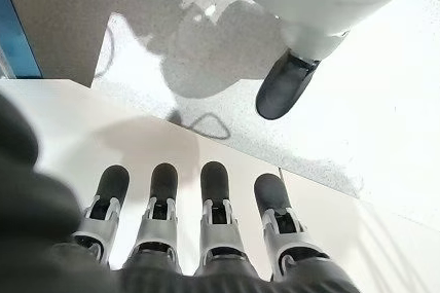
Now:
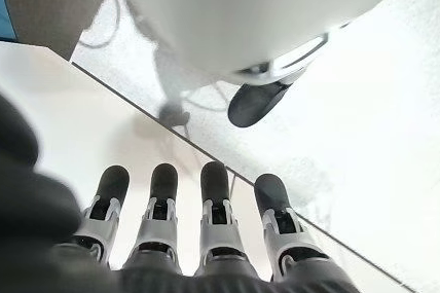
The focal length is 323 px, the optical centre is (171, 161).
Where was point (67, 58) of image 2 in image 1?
[88, 85]
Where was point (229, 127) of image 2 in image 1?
[260, 122]
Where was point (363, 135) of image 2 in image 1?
[404, 101]
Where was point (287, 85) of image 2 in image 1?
[314, 66]
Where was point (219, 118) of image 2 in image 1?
[248, 115]
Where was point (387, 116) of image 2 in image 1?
[425, 77]
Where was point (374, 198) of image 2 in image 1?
[431, 165]
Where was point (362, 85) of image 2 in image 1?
[392, 51]
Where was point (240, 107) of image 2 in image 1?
[268, 99]
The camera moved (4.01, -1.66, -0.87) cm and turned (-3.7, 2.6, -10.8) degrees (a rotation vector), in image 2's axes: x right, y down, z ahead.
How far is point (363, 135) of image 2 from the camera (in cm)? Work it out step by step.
Same point in image 1: (404, 101)
Lens distortion: too large to triangulate
Depth ≈ 53.3 cm
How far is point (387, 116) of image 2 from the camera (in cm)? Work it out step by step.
Same point in image 1: (425, 77)
Lens distortion: too large to triangulate
Depth ≈ 51.4 cm
